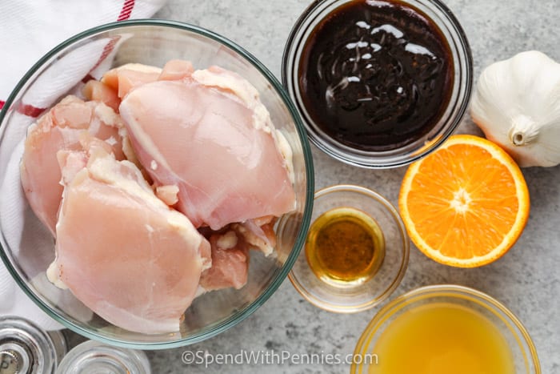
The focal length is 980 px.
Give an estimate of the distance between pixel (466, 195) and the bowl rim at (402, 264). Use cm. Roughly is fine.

5

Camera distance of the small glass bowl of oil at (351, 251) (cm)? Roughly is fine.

57

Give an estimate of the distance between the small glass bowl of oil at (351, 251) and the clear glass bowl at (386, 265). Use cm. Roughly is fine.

2

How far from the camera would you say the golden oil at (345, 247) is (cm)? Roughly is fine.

57

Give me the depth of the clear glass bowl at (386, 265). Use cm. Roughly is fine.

56

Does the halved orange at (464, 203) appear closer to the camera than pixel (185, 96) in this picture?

No

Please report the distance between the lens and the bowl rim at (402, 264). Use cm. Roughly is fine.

55

